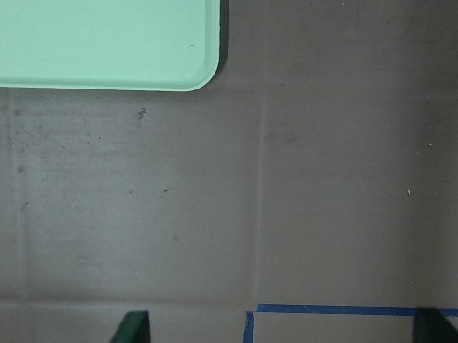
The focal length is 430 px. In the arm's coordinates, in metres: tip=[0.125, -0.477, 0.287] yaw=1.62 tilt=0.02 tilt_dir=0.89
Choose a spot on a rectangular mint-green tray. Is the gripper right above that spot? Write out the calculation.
Rectangular mint-green tray: at (119, 14)
Spot straight below the gripper: (257, 188)
Error right in the image ~ -0.127 m
Error up in the image ~ 0.175 m
Image right, in the arm's axes = (cos(yaw), sin(yaw)) = (cos(1.62), sin(1.62)) = (-0.049, 0.999)
Image up, in the arm's axes = (-sin(yaw), cos(yaw)) = (-0.999, -0.049)
Move = error right * image right + error up * image up = -0.127 * (-0.049, 0.999) + 0.175 * (-0.999, -0.049) = (-0.169, -0.135) m
Target = tip + move = (0.125, -0.477) + (-0.169, -0.135) = (-0.044, -0.612) m
Distance to move = sqrt((-0.169)**2 + (-0.135)**2) = 0.216 m
Lined up (within 0.02 m)? 0.216 >= 0.02, so no
